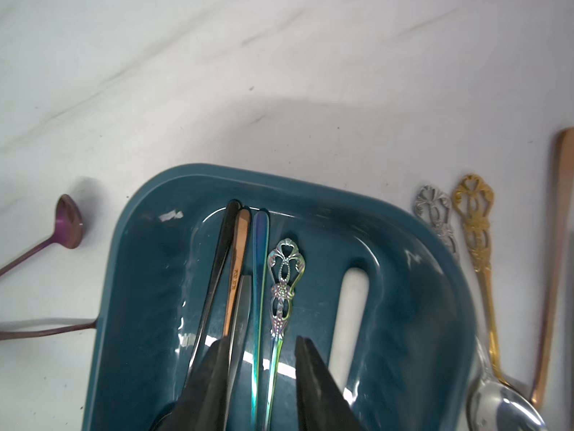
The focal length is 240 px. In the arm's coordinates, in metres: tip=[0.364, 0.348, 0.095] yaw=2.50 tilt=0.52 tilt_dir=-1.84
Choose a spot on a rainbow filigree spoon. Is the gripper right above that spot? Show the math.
Rainbow filigree spoon: at (284, 282)
Going straight down, the gripper lands at: (284, 295)
Gap right in the image ≈ 0.000 m
Gap up in the image ≈ 0.009 m
Image right, in the arm's axes = (cos(yaw), sin(yaw)) = (cos(2.50), sin(2.50)) = (-0.801, 0.598)
Image up, in the arm's axes = (-sin(yaw), cos(yaw)) = (-0.598, -0.801)
Move = gap right × image right + gap up × image up = 0.000 × (-0.801, 0.598) + 0.009 × (-0.598, -0.801) = (-0.005, -0.007) m
Target = tip + move = (0.364, 0.348) + (-0.005, -0.007) = (0.359, 0.341) m
Length of the move = √((-0.005)² + (-0.007)²) = 0.009 m
Lined up (within 0.02 m)? 0.009 < 0.02, so yes
